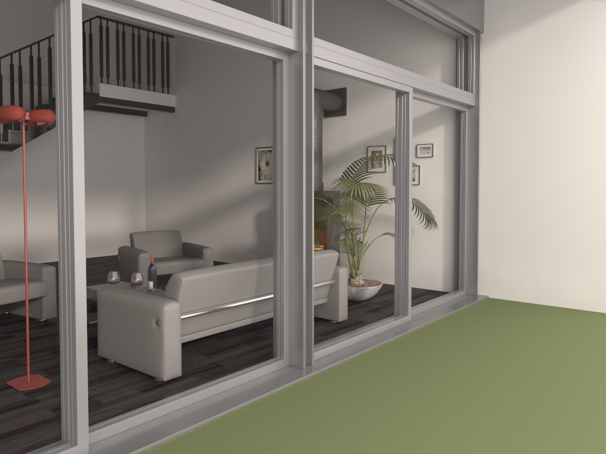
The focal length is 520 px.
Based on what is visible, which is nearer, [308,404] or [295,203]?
[308,404]

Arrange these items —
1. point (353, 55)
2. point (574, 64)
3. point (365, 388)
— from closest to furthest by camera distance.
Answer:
point (365, 388)
point (353, 55)
point (574, 64)

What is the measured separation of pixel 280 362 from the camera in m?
3.66

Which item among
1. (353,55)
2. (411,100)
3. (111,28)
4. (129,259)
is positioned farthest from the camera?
(111,28)

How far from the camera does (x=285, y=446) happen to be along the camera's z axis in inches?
102

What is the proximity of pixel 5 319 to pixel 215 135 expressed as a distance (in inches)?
189

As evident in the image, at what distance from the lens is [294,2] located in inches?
140

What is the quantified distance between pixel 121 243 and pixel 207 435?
26.2 feet

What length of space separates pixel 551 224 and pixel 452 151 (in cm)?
141

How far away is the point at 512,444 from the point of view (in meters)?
2.62

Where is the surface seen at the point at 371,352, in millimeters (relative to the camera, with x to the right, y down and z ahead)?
(532, 1137, 4081)

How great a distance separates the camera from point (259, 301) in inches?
165

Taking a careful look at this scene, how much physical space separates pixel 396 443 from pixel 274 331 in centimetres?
139

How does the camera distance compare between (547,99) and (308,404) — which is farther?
(547,99)

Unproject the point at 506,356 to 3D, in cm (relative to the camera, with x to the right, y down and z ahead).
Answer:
(155, 114, 399)

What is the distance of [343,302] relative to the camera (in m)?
4.92

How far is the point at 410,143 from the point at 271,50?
1880 mm

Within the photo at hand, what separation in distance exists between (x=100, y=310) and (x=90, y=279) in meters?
3.76

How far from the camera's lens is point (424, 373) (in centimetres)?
363

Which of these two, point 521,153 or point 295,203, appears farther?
point 521,153

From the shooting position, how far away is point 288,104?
3659 mm

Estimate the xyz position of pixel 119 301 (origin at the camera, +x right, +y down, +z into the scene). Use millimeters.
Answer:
(-1290, 668, 3681)

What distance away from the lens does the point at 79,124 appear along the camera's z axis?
2422 mm
